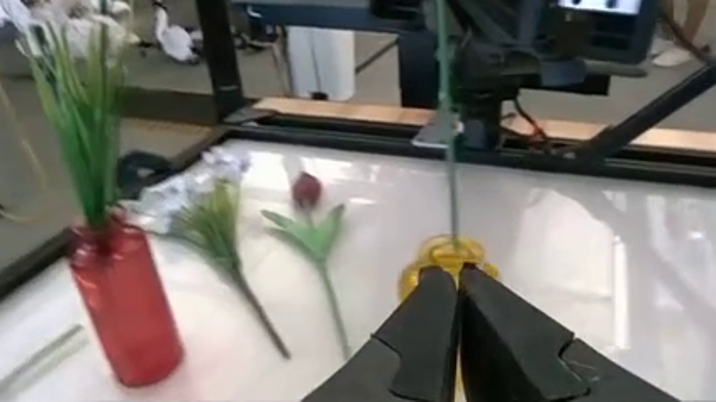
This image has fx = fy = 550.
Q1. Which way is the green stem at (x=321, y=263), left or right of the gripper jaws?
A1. Left

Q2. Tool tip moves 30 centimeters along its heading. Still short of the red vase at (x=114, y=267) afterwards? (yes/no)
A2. No

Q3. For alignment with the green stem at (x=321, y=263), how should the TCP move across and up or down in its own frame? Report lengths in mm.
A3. Left by 93 millimeters, then down by 185 millimeters

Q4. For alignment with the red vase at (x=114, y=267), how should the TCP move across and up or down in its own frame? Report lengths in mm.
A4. Left by 204 millimeters, then down by 112 millimeters

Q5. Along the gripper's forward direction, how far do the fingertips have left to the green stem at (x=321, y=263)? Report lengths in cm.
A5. 37.4 centimeters

